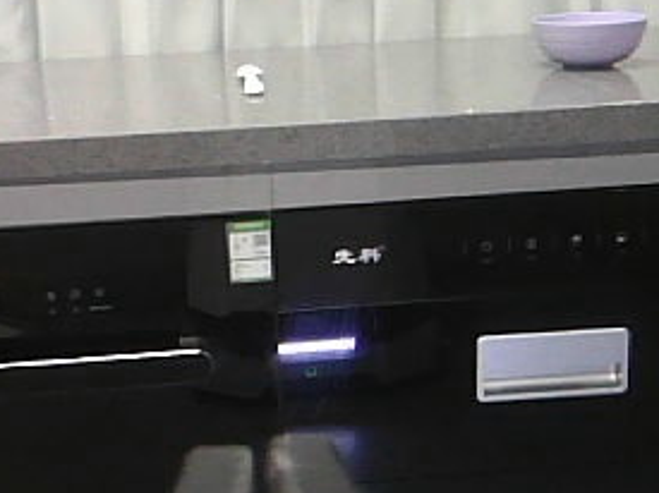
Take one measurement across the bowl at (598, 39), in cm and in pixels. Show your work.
True size ≈ 11.5 cm
Opposite edges: (537, 39), (641, 39)
Size in the image = 641 − 537 = 104 px
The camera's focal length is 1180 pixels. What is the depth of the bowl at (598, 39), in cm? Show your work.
Distance from the camera = focal length × true size ÷ size in the image = 1180 × 11.5 ÷ 104 = 130.5 cm
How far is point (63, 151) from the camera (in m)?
1.158
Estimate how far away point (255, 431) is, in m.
1.259
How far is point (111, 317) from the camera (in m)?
1.214
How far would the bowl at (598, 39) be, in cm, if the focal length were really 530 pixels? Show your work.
Distance from the camera = focal length × true size ÷ size in the image = 530 × 11.5 ÷ 104 = 58.6 cm
